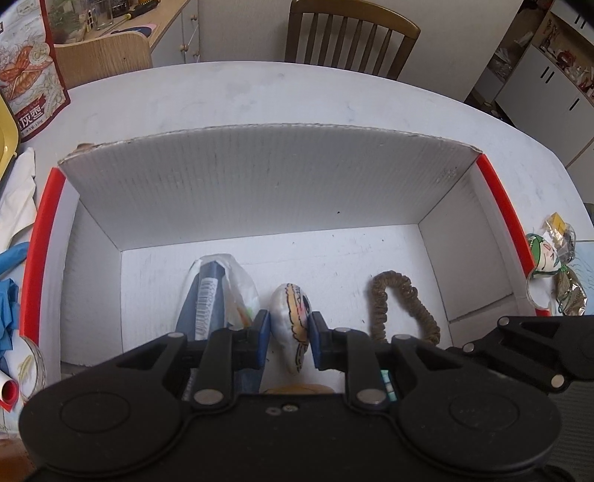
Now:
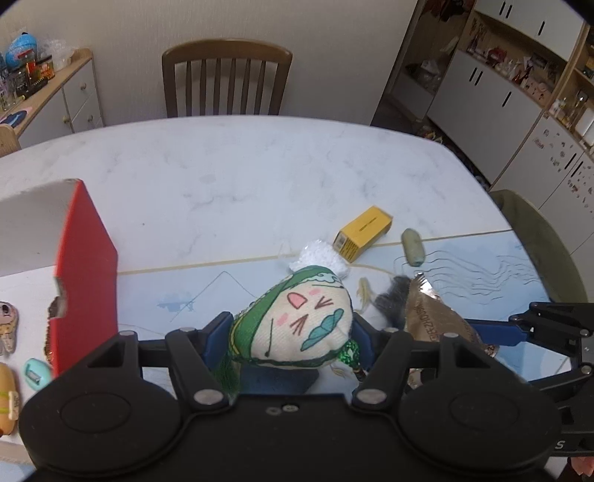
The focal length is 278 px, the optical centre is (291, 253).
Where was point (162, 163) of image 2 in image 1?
[406, 128]
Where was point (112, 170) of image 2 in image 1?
[353, 120]
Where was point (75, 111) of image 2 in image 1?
[187, 42]
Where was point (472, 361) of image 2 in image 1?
on the gripper
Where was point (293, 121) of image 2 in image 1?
[475, 112]
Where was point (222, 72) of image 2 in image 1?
[347, 32]
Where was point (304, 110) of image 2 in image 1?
[409, 82]
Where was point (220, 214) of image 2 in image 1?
hidden
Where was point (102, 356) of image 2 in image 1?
on the gripper
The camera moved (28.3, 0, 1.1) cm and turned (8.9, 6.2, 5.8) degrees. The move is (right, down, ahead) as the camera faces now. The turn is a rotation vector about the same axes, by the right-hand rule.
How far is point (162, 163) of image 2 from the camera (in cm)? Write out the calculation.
Same point in image 1: (406, 128)
Lens distortion: too large to triangulate
Estimated depth ~ 34.4 cm
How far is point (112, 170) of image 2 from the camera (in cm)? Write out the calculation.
Same point in image 1: (353, 120)
Lens distortion: too large to triangulate
Estimated depth ~ 32.2 cm
